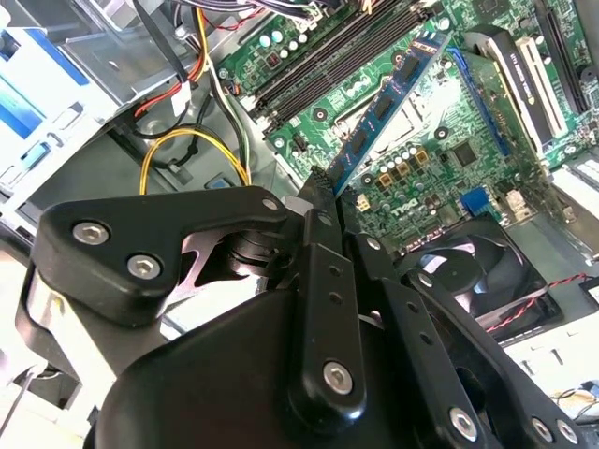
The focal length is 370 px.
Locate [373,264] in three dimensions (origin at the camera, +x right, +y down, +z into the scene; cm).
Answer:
(2.3, 1.2, 11.1)

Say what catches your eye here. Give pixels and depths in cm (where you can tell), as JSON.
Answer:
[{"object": "case fan", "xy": [469, 270], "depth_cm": 27.0}, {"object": "ram", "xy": [388, 103]}]

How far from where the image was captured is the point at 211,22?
11.12 inches

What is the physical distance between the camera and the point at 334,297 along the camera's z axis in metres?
0.08

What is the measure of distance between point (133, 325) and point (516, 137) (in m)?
0.28

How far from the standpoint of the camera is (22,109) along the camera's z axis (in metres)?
0.16

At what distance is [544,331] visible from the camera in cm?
22.2

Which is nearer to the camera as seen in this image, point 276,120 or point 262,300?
point 262,300

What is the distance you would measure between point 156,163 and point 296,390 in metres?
0.32

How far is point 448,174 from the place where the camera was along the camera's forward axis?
0.34m

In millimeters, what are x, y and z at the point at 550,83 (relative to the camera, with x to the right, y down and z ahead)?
(199, -109, 289)

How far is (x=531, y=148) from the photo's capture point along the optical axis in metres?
0.25

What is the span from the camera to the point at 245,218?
0.340 ft

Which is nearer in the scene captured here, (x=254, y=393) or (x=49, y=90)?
(x=254, y=393)

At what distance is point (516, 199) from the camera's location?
319 mm

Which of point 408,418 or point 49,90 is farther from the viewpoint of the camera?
point 49,90

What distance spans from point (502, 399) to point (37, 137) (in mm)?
207

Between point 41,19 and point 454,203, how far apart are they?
0.33 metres
